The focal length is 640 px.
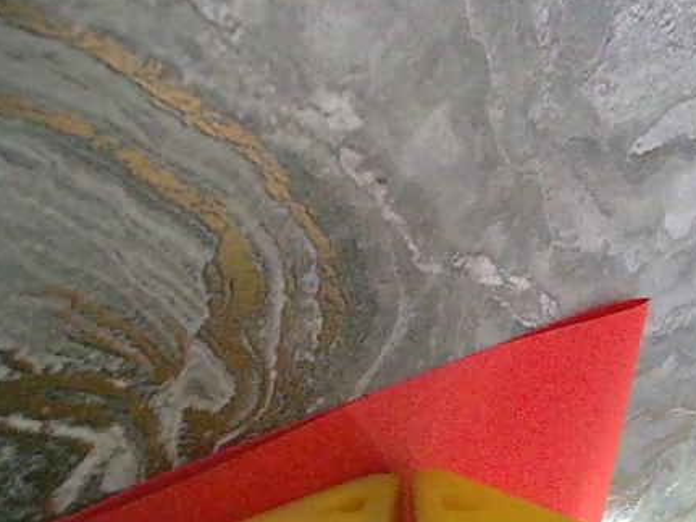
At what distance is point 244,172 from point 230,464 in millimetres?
33

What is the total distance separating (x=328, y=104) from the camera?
0.07 metres

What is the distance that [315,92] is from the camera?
6.4cm

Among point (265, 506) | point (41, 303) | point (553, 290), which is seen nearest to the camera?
point (41, 303)

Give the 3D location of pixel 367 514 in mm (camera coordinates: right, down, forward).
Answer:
(2, 30, 75)

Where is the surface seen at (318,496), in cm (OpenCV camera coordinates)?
(-0.4, 3.0, 8.0)

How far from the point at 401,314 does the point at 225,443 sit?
1.04 inches

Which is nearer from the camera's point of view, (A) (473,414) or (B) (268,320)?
(B) (268,320)

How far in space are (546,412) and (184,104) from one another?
0.08m

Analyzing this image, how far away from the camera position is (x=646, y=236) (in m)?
0.11

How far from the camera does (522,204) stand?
8.7 centimetres

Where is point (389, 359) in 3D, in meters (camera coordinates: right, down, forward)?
(0.006, 0.013, 0.082)

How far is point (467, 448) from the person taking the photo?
96mm

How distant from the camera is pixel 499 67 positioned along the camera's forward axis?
77mm

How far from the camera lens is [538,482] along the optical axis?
0.11 m

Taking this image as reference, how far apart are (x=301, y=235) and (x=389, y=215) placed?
1.2 centimetres

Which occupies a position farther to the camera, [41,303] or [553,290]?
[553,290]

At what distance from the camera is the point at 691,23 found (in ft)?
0.31

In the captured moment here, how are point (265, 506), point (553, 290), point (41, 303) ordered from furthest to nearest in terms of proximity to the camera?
point (553, 290) > point (265, 506) > point (41, 303)

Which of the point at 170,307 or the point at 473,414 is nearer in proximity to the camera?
the point at 170,307

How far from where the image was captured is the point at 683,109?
102 mm

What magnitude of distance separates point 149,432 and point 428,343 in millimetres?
37
